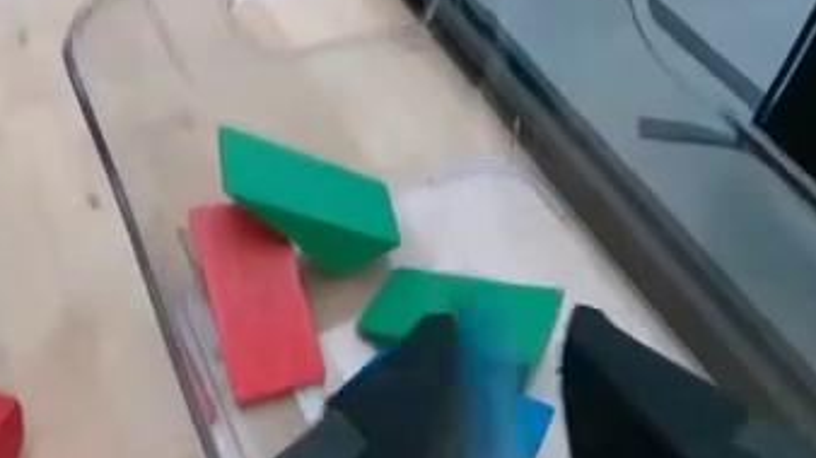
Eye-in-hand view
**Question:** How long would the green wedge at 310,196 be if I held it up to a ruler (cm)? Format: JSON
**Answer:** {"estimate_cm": 6.4}

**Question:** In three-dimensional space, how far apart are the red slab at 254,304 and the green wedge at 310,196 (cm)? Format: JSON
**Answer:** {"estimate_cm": 4.0}

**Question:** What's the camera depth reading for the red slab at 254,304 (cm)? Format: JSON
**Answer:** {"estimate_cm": 25.5}

